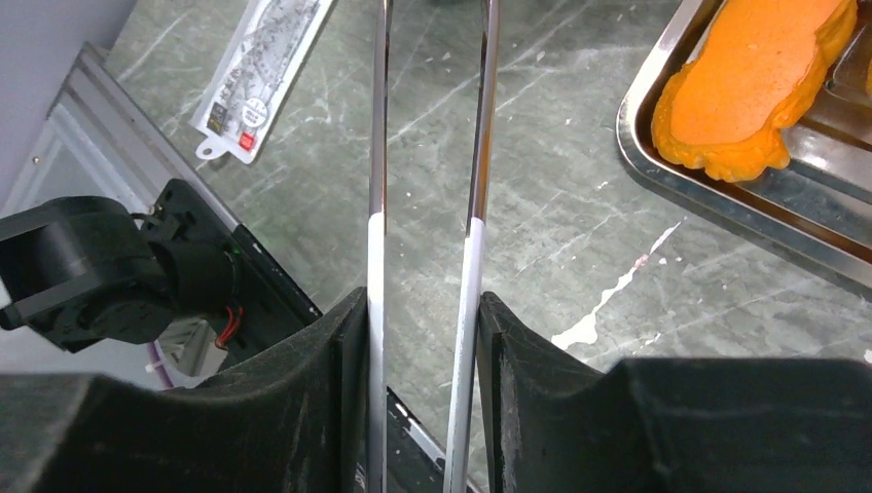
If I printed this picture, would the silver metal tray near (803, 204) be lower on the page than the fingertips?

Nope.

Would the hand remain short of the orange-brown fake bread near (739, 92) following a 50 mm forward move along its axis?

Yep.

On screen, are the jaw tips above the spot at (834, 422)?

Yep.

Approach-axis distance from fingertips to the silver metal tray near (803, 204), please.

92 mm.

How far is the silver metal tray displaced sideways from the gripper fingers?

Right 203 mm.

